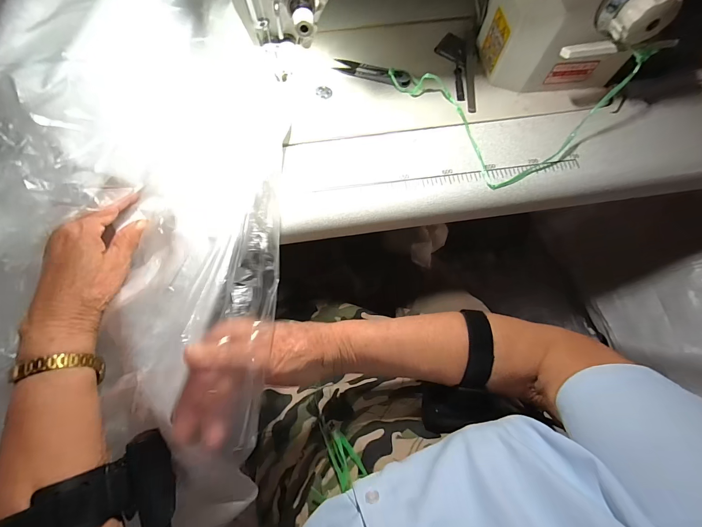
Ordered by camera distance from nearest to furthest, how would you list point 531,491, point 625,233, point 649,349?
1. point 531,491
2. point 649,349
3. point 625,233

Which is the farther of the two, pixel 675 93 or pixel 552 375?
pixel 675 93

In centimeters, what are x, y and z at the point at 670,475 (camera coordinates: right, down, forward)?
(16.1, 10.7, 16.1)

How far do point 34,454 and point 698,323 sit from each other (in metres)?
0.791

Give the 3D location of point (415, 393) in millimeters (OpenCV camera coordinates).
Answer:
(70, 143, 350)

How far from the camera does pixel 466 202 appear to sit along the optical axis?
0.356 meters

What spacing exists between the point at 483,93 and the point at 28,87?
1.475 ft

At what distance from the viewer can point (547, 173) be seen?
35.7cm

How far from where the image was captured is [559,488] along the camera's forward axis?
0.588 feet

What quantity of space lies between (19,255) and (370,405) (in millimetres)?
347

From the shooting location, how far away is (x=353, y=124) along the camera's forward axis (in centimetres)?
39.1

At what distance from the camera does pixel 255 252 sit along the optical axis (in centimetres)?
24.5

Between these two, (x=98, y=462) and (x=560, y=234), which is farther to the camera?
(x=560, y=234)

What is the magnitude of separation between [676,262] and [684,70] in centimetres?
30.9

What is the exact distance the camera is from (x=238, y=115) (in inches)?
14.07

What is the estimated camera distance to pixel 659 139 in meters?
0.373

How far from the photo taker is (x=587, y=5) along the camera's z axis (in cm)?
30.3

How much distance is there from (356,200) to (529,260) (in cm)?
62.0

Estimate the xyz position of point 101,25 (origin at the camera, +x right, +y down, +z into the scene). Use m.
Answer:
(-0.215, -0.204, 0.274)

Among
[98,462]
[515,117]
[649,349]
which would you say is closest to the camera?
[98,462]

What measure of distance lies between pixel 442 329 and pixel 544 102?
31.6 cm

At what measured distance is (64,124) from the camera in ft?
0.896

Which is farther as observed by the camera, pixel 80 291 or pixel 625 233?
pixel 625 233
